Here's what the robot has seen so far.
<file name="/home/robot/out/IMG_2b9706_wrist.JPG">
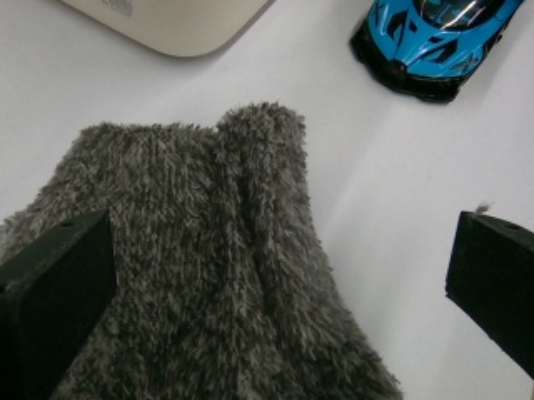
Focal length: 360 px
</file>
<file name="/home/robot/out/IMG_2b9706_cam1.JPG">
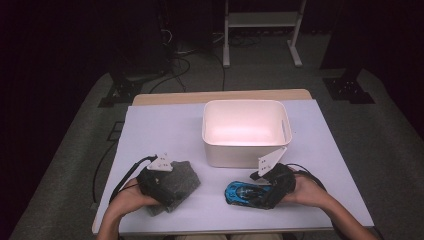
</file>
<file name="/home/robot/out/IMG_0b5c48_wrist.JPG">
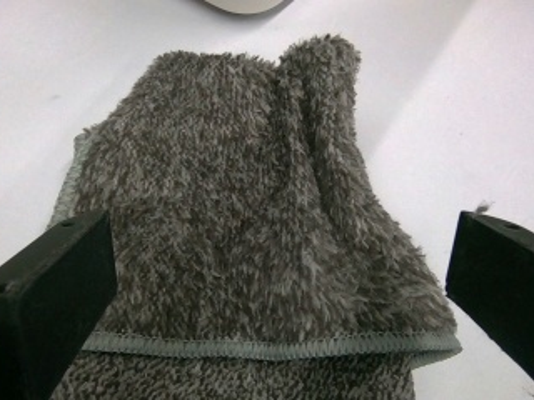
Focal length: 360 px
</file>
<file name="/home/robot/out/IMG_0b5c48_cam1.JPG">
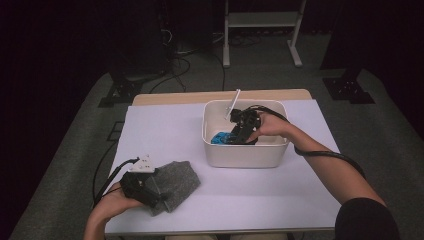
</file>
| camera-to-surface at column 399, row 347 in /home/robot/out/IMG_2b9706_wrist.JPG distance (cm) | 15.2 |
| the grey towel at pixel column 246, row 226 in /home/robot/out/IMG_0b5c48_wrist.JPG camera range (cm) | 13.5 |
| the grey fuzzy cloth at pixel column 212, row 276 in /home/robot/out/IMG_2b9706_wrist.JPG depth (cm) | 12.5 |
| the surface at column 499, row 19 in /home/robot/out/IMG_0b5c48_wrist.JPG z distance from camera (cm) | 24.7 |
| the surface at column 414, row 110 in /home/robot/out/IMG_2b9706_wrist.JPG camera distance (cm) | 20.3 |
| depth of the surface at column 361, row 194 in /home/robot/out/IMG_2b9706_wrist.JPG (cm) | 17.9 |
